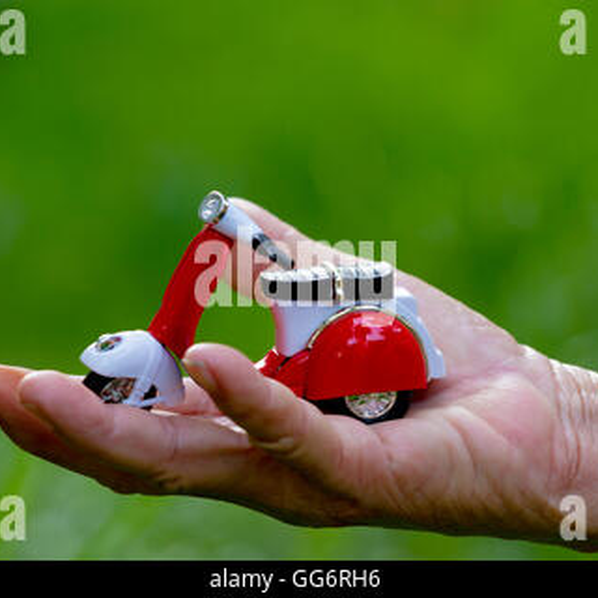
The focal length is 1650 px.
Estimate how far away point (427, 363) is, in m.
0.471
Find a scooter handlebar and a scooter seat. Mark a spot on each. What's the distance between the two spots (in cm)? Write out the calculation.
Scooter handlebar: pixel (240, 227), depth ≈ 46.3 cm
Scooter seat: pixel (331, 283), depth ≈ 46.7 cm
Offset in the image plane ≈ 3.0 cm
Depth offset = 46.7 - 46.3 = 0.4 cm
Distance = sqrt(offset in the image plane^2 + depth offset^2) = sqrt(3.0^2 + 0.4^2) = 3.0 cm
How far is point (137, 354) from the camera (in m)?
0.450
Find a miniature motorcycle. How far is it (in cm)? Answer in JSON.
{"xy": [313, 329], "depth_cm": 46.4}
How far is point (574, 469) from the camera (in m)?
0.469
